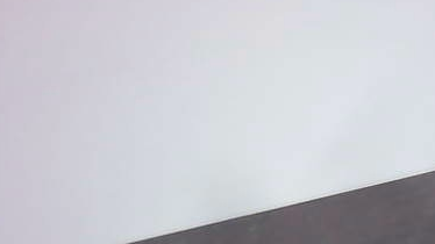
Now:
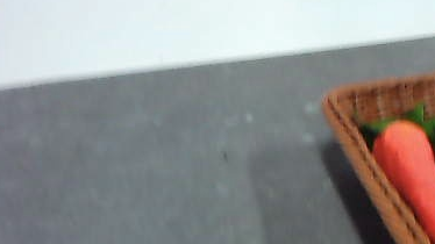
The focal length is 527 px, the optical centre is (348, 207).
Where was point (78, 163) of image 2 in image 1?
out of view
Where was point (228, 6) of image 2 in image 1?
[249, 167]
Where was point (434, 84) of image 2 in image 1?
out of view
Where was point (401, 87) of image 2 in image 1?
out of view
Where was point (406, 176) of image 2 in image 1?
out of view
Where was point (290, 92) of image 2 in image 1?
out of view
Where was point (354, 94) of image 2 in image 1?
out of view
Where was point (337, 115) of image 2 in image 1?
out of view
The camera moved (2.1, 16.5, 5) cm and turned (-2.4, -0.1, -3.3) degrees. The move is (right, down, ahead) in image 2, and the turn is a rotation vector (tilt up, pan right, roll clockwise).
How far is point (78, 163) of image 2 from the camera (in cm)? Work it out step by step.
In image 1: out of view, so can't triangulate
Depth ≈ 47.1 cm
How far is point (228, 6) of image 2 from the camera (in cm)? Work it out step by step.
In image 1: (249, 167)
Lens distortion: small
With the camera's turn undone = (249, 167) rotated by (2.4, 0.1, 3.3) degrees = (253, 139)
Parallax in y = 139 - 6 = 133 px
Pixels from centre = 139 - 207 = -68 px
Depth = (focal length * move down - pixels from centre * move ahead) / parallax = (527 * 16.5 - (-68) * 5) / 133 = (8695.5 - (-340)) / 133 = 9035.5 / 133 = 67.9 cm
